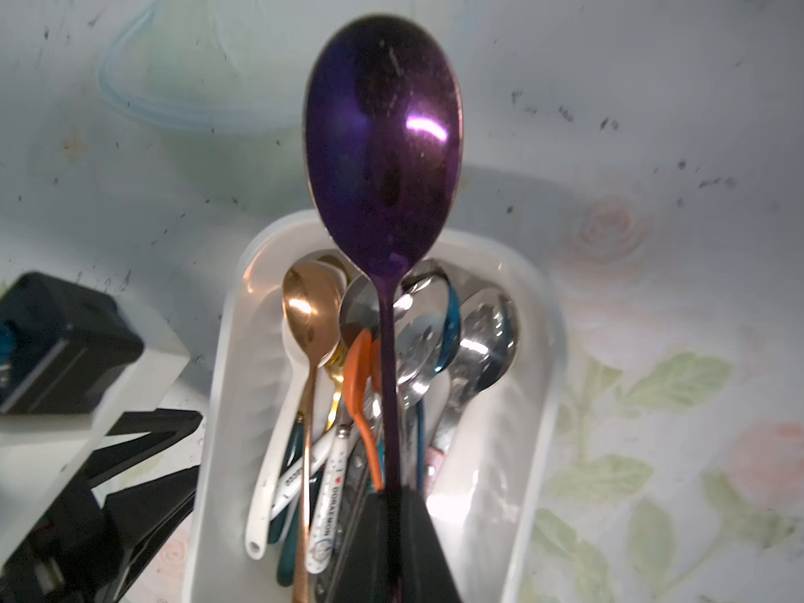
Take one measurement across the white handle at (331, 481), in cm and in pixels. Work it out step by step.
Real span ≈ 8.3 cm
Edge pixels: (315, 573), (340, 431)
Apparent span = √((340 - 315)² + (573 - 431)²) = 144 px
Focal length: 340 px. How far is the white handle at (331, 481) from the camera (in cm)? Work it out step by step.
Distance = focal length · real span / apparent span = 340 · 8.3 / 144 = 19.6 cm
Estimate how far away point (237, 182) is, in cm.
24.2
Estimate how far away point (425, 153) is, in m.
0.09
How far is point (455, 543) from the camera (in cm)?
22.1
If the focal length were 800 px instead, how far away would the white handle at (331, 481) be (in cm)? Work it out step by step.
Distance = focal length · real span / apparent span = 800 · 8.3 / 144 = 46.1 cm
